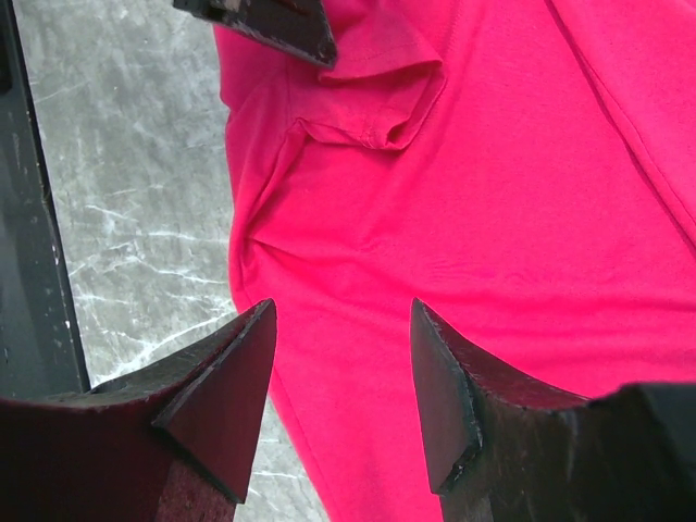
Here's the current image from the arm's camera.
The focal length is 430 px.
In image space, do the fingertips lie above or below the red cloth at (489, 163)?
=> Below
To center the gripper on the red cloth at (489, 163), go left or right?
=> Right
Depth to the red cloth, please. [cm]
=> 26.5 cm
